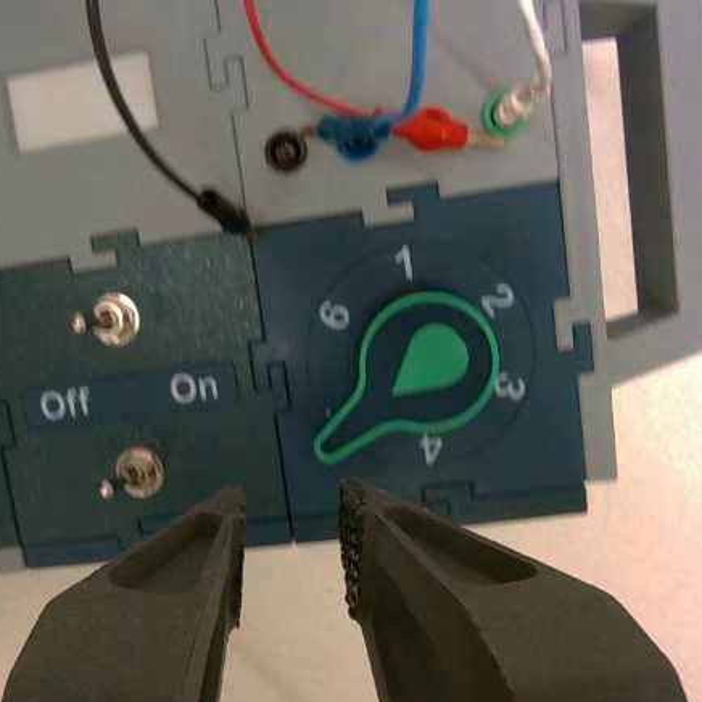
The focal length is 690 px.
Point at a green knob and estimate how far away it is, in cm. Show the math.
Pixel: (422, 369)
Edge pixels: (355, 362), (471, 419)
Size in pixels = √((471 − 355)² + (419 − 362)²) = 129 px
Actual size ≈ 3.9 cm
Distance = focal length × actual size / size in pixels = 690 × 3.9 / 129 = 20.9 cm
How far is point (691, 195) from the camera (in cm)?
21.2
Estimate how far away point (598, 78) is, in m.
0.29
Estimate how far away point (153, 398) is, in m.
0.24
